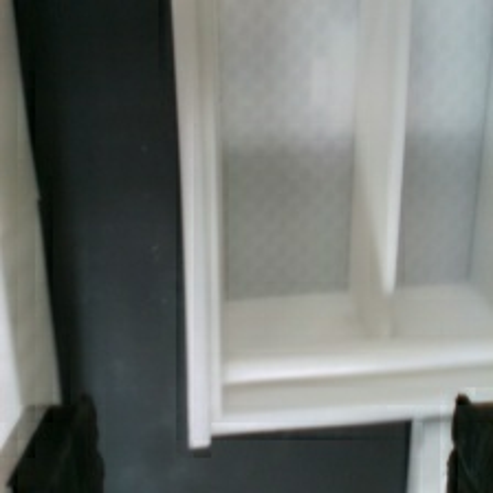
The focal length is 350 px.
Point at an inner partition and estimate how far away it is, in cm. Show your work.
Location: (375, 155)
Opposite edges: (356, 166), (402, 168)
Size in pixels = sqrt((402 - 356)^2 + (168 - 166)^2) = 46 px
Real size: about 2.2 cm
Depth = focal length * real size / size in pixels = 350 * 2.2 / 46 = 16.7 cm
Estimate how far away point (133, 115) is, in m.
0.15
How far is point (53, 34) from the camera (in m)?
0.15
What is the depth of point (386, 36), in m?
0.15
